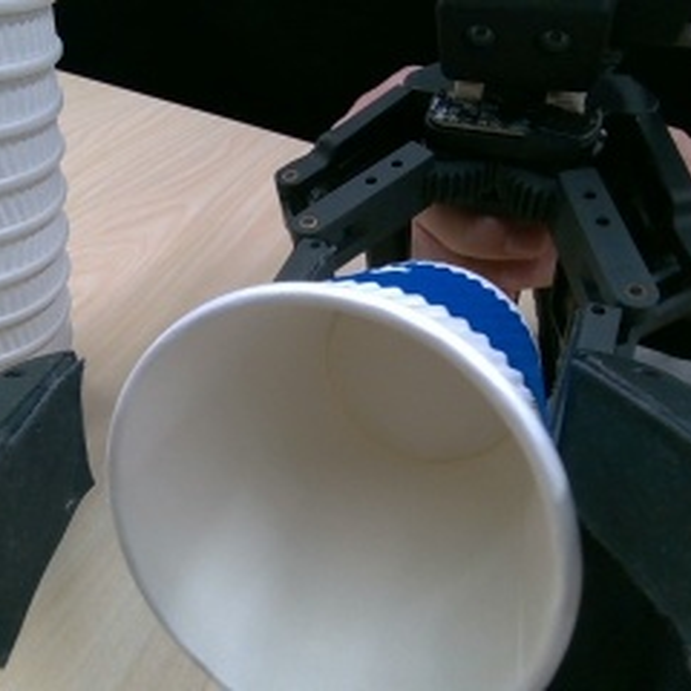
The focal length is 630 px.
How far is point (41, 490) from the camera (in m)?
0.08
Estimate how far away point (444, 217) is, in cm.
19.6
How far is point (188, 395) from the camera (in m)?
0.11
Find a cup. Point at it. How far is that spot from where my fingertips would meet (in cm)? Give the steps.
Where the fingertips would meet: pixel (315, 387), depth ≈ 11.4 cm
Cup: pixel (315, 591), depth ≈ 12.1 cm
Forward = object depth − fingertip depth = 12.1 − 11.4 = 0.7 cm
Right of the fingertips ≈ 0.1 cm
Down from the fingertips ≈ 4.0 cm
Total distance = √(forward² + right² + down²) = √(0.7² + 0.1² + 4.0²) = 4.1 cm
